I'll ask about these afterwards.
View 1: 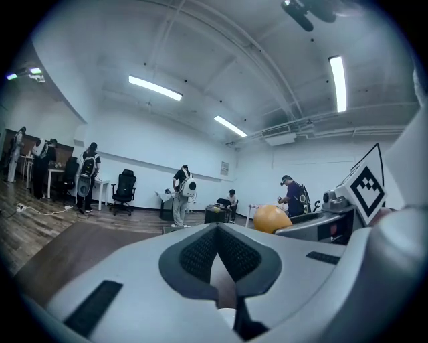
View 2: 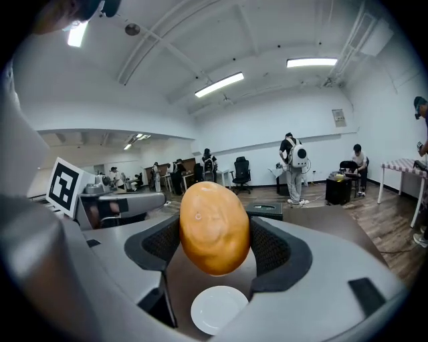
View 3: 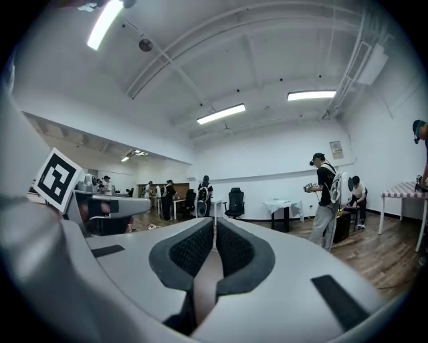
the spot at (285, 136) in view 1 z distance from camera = 281 centimeters
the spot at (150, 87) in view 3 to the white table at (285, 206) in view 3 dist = 446 centimeters
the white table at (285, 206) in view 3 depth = 192 centimeters
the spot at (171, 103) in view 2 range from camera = 319 centimeters
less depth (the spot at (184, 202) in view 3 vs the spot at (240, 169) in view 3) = the spot at (240, 169) in view 3
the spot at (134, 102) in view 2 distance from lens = 211 centimeters
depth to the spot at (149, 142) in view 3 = 269 centimeters
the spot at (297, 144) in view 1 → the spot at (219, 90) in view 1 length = 323 centimeters
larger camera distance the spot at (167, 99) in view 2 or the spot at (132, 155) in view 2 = the spot at (132, 155) in view 2
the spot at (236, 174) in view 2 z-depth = 362 centimeters
